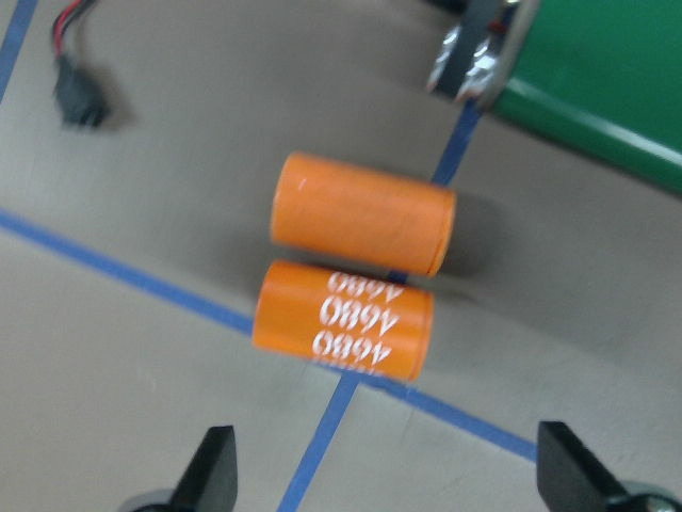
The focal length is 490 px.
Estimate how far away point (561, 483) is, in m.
0.129
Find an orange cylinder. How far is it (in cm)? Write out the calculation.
Position in the image: (337, 208)
Edges: (275, 194), (450, 234)
Size in the image = sqrt((450 - 275)^2 + (234 - 194)^2) = 180 px
Real size: about 8.2 cm
Depth = focal length * real size / size in the image = 490 * 8.2 / 180 = 22.3 cm
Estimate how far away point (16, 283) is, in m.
0.275
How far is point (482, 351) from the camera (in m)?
0.272
